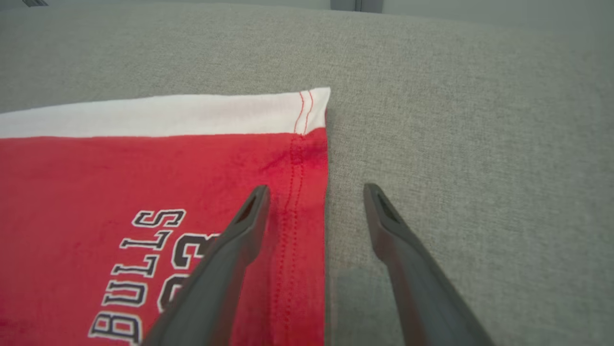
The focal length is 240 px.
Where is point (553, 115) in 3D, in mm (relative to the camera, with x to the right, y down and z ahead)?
(138, -31, 126)

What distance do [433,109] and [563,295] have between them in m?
0.101

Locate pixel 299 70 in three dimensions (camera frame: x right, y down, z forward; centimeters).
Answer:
(-0.5, -6.6, 15.3)

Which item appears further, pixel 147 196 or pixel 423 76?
pixel 423 76

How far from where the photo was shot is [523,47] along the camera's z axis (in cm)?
15.4

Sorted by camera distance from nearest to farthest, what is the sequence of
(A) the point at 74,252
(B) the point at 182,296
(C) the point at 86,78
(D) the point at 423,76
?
1. (B) the point at 182,296
2. (A) the point at 74,252
3. (D) the point at 423,76
4. (C) the point at 86,78

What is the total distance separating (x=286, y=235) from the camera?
0.101 m

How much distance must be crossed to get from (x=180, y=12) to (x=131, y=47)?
0.181 feet

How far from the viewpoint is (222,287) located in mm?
61

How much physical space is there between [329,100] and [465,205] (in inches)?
3.51

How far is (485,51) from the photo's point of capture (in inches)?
6.04

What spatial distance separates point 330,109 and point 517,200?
10.2 cm

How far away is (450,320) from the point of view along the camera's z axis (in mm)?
55

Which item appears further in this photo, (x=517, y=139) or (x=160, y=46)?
(x=160, y=46)

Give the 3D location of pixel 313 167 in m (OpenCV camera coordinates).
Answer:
(0.003, -0.002, 0.115)

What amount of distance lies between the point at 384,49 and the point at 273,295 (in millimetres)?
162

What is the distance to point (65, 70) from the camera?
0.583ft

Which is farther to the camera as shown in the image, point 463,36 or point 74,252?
point 463,36

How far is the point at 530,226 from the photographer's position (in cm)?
10.1

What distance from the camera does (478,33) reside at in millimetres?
163

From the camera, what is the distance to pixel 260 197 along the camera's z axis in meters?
0.091

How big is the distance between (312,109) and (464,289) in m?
0.106

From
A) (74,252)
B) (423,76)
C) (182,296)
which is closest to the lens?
(182,296)
